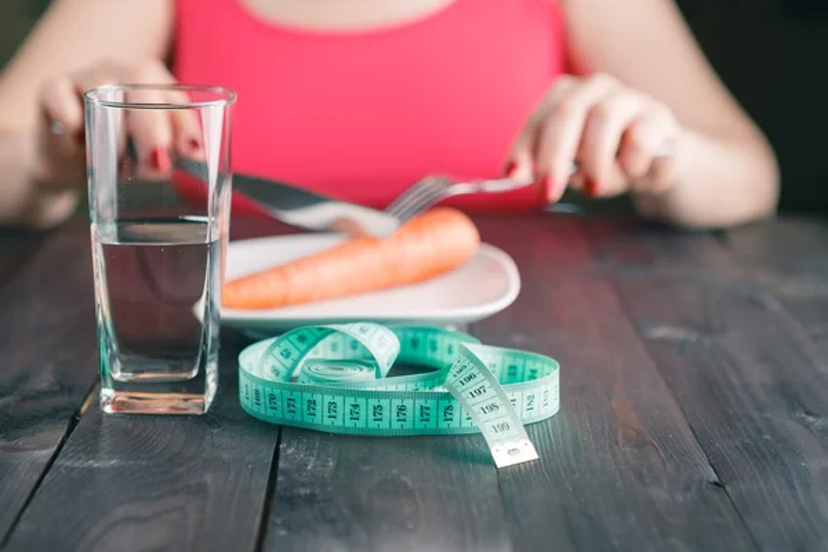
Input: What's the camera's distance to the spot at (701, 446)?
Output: About 0.733 m from the camera.
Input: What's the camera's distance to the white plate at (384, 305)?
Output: About 0.911 m from the camera.
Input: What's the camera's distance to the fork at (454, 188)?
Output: About 0.956 m from the camera.
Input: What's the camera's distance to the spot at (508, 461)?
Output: About 0.712 m from the camera.
